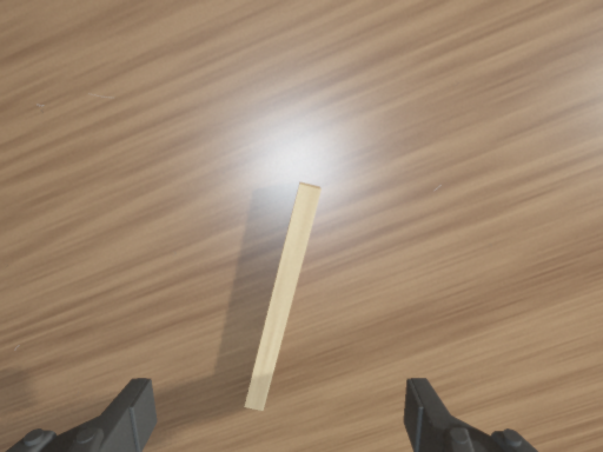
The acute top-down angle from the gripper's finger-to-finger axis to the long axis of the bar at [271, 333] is 76°.
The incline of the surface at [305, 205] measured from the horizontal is 0°.
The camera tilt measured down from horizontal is 76°.
